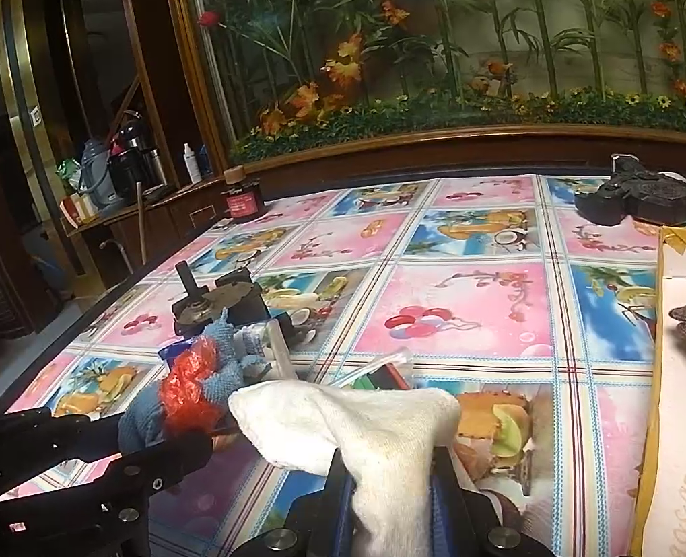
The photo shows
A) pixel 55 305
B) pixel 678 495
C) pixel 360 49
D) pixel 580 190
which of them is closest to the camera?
pixel 678 495

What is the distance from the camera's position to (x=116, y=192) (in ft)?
5.192

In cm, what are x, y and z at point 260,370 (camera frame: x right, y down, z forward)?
(-4.3, 4.6, 20.6)

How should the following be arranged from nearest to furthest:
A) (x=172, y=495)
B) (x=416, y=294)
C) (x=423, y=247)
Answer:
1. (x=172, y=495)
2. (x=416, y=294)
3. (x=423, y=247)

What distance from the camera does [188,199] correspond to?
60.44 inches

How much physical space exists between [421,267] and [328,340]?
0.118m

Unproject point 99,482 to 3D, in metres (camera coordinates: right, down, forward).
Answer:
(-0.091, 0.068, 0.119)

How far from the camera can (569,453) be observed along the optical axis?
0.510 feet

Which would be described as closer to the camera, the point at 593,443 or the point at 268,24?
the point at 593,443

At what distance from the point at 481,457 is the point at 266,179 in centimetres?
141.2

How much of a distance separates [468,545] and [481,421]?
5.22 inches

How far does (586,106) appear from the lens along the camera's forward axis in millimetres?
1052

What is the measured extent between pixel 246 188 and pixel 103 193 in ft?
4.290

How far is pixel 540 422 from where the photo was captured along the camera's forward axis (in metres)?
0.177

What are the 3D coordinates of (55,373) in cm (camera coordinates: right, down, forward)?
(-31.9, 8.4, 36.8)

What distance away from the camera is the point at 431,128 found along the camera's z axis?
126.2cm

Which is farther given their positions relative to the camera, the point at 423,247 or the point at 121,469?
the point at 423,247

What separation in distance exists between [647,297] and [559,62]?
45.70 inches

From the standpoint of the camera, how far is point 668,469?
0.410 feet

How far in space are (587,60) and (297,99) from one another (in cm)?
96.1

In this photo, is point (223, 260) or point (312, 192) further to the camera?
point (312, 192)

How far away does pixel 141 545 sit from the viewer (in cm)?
9.8

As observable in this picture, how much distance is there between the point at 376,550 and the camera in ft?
0.282
